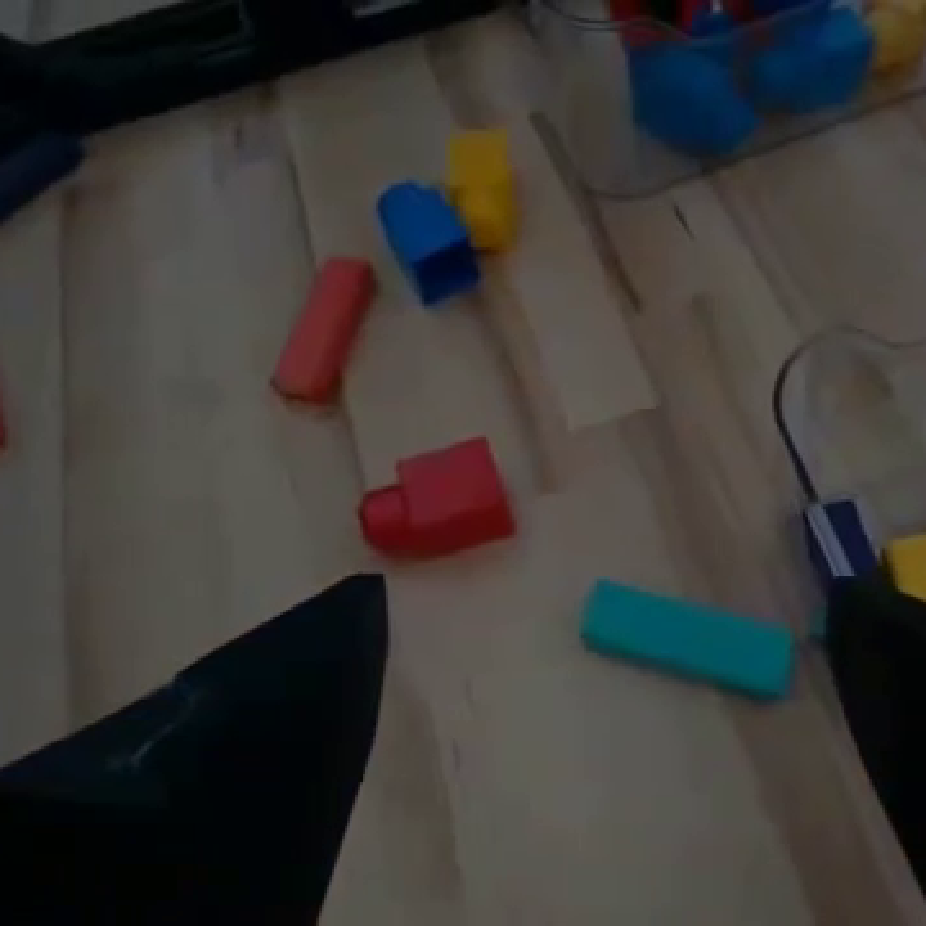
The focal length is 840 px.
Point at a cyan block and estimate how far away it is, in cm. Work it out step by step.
Position in the image: (688, 639)
Edges: (582, 611), (793, 667)
Apparent size = sqrt((793 - 582)^2 + (667 - 611)^2) = 218 px
Physical size ≈ 7.8 cm
Depth = focal length * physical size / apparent size = 840 * 7.8 / 218 = 30.1 cm
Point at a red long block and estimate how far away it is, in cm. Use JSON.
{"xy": [325, 330], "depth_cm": 39.4}
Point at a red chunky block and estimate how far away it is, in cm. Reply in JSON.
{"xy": [443, 497], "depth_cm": 32.6}
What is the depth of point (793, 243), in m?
0.41
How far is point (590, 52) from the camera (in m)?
0.42
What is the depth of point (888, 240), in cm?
40.0
